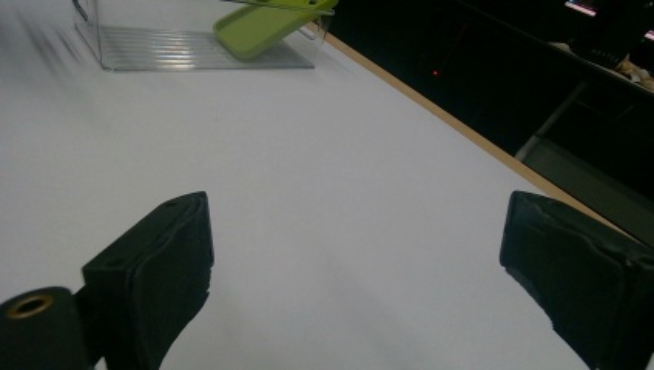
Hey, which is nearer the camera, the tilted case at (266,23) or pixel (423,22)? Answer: The tilted case at (266,23)
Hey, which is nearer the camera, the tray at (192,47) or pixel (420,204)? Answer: Pixel (420,204)
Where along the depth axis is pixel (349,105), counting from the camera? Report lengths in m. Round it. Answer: 0.40m
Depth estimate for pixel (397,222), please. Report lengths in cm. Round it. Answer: 26cm
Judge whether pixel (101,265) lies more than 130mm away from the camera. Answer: No
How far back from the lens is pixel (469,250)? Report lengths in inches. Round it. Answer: 11in
